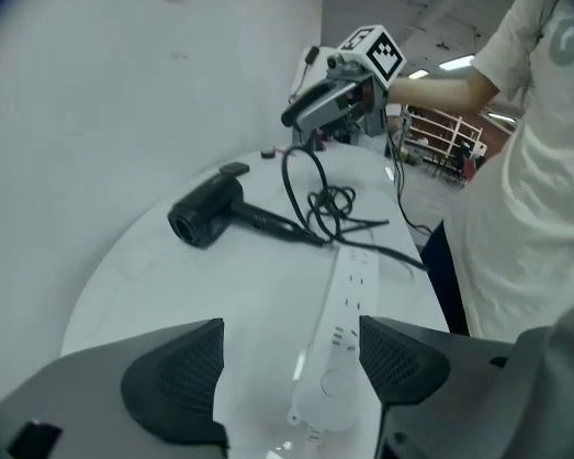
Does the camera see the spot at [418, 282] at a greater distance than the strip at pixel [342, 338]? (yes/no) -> Yes
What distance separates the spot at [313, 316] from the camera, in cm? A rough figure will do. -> 17 cm
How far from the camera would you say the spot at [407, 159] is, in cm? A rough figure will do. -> 221 cm
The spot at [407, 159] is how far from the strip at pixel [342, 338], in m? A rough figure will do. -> 3.06 m
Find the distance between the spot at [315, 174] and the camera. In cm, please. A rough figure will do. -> 44 cm
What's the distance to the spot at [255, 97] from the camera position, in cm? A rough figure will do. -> 56 cm
